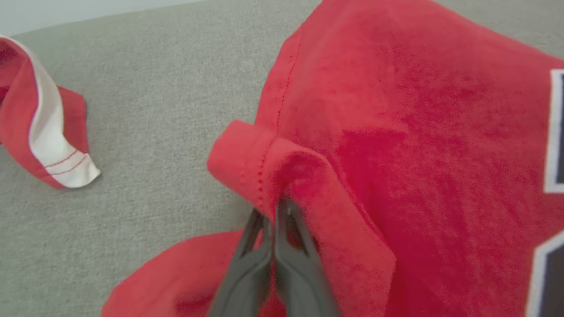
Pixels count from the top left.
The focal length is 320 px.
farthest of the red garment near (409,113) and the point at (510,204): the red garment near (409,113)
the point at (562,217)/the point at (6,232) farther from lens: the point at (6,232)
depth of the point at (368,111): 14.6 cm
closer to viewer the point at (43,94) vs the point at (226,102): the point at (43,94)
